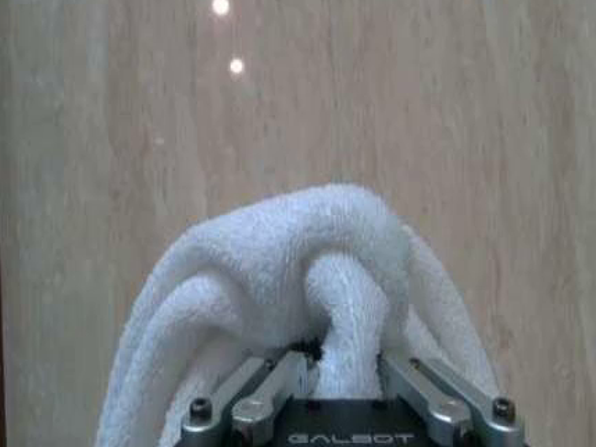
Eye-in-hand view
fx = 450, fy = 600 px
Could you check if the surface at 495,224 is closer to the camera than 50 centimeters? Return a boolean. true
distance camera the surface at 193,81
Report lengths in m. 0.31 meters
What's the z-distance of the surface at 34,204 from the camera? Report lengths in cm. 30 centimeters
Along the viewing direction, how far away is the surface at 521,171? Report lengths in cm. 31 centimeters
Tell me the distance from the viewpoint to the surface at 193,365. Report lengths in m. 0.20 meters
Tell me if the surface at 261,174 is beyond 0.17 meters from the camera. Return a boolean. true
